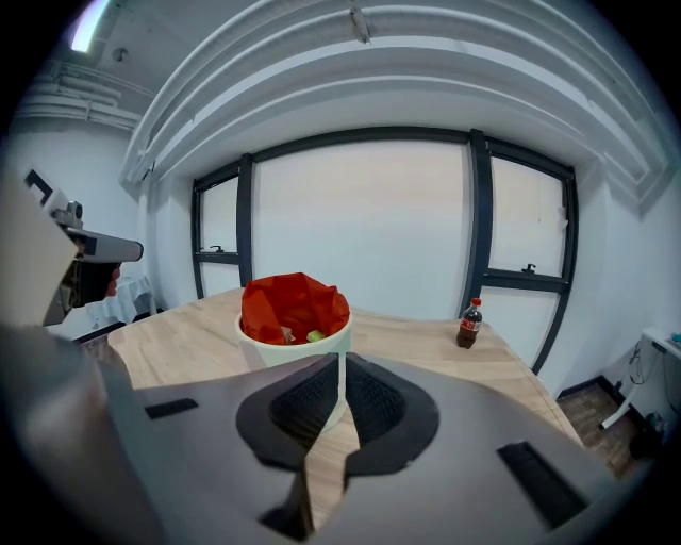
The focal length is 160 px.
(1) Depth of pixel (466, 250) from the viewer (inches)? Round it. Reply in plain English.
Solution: The z-distance from the camera to pixel (466, 250) is 33 inches.
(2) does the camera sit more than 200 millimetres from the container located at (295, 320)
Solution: yes
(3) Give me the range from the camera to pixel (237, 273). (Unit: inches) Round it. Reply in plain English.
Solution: From where the picture was taken, pixel (237, 273) is about 53 inches away.
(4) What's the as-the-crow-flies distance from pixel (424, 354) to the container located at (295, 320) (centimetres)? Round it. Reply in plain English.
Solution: Taking depth into account, pixel (424, 354) and the container located at (295, 320) are 37 centimetres apart.
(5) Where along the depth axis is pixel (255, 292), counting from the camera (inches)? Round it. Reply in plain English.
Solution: The estimated depth of pixel (255, 292) from the camera is 9 inches.
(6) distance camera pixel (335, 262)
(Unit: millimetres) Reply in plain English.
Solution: From the viewpoint of this photo, pixel (335, 262) is 1091 millimetres away.
